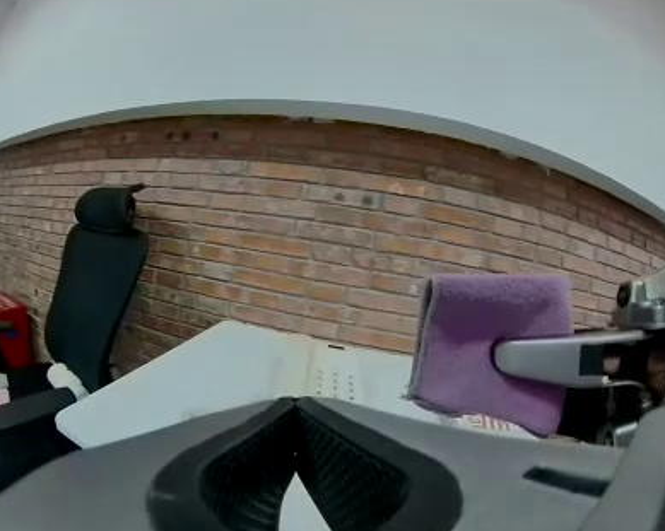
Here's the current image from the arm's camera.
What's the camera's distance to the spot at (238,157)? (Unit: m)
0.784 meters

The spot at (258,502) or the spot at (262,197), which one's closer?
The spot at (258,502)

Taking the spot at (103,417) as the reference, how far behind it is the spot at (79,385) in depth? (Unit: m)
0.290 meters

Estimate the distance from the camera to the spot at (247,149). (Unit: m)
0.782 meters

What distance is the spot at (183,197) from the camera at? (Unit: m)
0.791 meters

